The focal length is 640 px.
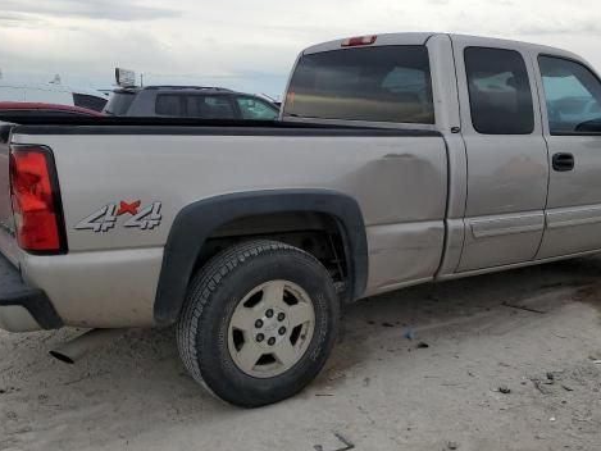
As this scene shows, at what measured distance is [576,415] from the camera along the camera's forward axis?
3.12 m

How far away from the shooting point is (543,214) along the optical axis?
410 centimetres

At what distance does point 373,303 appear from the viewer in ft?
15.9

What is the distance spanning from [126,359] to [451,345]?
2.00m

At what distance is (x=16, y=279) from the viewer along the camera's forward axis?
2792mm

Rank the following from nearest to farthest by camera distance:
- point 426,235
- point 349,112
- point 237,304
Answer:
point 237,304 → point 426,235 → point 349,112

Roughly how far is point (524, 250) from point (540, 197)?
1.16 feet

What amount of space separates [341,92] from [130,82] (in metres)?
8.51

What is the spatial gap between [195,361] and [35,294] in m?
0.75

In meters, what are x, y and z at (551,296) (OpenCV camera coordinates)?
(2.01, 0.57, 5.04)

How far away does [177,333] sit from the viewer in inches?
122

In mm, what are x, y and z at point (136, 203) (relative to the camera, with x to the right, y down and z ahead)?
(-674, -92, 2688)

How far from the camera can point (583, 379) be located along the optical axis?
3529 mm

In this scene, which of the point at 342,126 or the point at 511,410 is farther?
the point at 342,126

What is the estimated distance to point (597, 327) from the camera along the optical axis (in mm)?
4362

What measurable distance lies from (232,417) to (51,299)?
1.04m

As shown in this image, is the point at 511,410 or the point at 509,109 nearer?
the point at 511,410

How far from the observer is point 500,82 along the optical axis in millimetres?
3960

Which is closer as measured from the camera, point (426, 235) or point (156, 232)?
point (156, 232)

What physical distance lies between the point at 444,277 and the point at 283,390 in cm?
122

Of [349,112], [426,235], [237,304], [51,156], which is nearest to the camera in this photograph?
[51,156]

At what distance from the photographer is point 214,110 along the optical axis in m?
9.23

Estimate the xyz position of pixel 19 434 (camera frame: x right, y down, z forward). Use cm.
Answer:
(-130, 98, 305)
